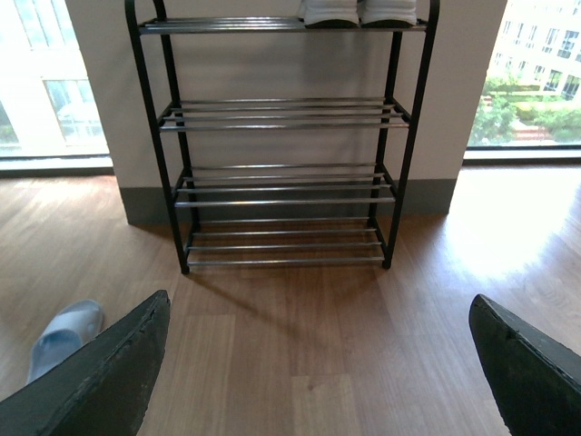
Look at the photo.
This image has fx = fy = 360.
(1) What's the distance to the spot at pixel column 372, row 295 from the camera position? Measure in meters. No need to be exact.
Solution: Approximately 0.80m.
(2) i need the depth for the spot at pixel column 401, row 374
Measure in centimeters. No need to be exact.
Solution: It's about 64cm away.
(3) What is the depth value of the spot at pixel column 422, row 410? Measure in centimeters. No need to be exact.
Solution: 59cm from the camera.
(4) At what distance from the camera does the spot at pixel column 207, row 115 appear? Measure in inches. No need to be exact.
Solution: The spot at pixel column 207, row 115 sits about 35in away.
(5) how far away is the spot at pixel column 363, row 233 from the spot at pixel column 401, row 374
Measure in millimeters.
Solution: Somewhere around 433mm.
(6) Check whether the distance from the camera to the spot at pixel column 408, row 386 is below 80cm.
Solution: yep
